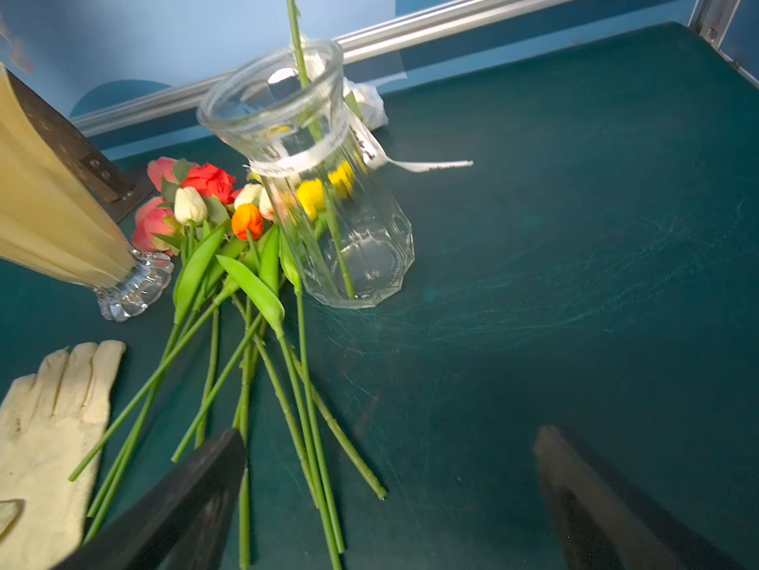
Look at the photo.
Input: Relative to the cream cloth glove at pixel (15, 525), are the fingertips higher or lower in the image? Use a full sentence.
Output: The fingertips are higher in the image.
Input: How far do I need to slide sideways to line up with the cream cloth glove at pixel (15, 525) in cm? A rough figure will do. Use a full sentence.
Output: Lining my fingers up with the cream cloth glove at pixel (15, 525) takes a sideways move of 30 cm left.
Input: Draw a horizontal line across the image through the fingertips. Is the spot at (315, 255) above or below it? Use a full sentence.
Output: The spot at (315, 255) appears above the fingertips in the image.
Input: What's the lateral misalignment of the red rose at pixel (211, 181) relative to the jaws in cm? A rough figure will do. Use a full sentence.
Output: The lateral offset of the red rose at pixel (211, 181) from the gripper fingertips is 23 cm left.
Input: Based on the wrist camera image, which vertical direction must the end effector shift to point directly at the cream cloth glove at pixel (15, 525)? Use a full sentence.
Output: In the gripper's camera frame, the direction toward the cream cloth glove at pixel (15, 525) is down.
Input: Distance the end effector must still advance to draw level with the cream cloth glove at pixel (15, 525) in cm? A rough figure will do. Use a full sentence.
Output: Moving straight along its axis, the tool tip reaches the level of the cream cloth glove at pixel (15, 525) after 8 cm.
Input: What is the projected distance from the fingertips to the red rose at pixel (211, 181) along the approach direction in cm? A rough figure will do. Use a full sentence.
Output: The fingertips would draw level with the red rose at pixel (211, 181) after a forward move of 36 cm.
